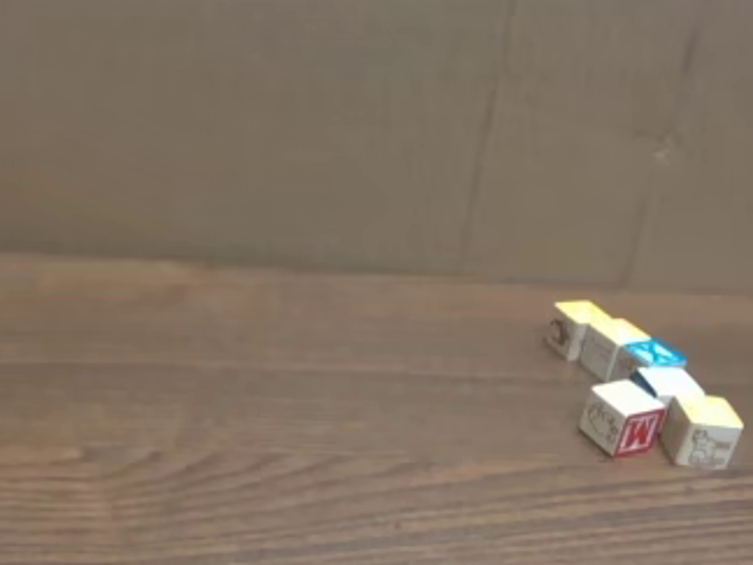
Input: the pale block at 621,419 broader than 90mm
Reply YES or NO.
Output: NO.
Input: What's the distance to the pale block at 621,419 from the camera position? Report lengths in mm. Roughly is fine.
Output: Close to 418mm.
